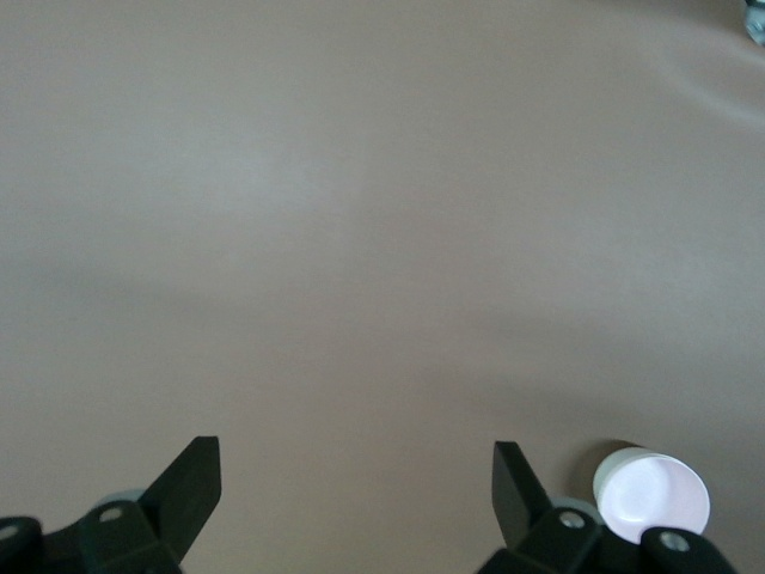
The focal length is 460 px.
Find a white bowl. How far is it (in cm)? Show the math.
Pixel: (647, 489)
Edge pixels: (597, 501), (703, 483)
Span in the image = √((703 - 597)² + (501 - 483)²) = 108 px
True span ≈ 12.8 cm
Distance from the camera = focal length · true span / span in the image = 460 · 12.8 / 108 = 54.5 cm
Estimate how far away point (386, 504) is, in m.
0.592
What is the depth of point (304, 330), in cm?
57.4
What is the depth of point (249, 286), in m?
0.571
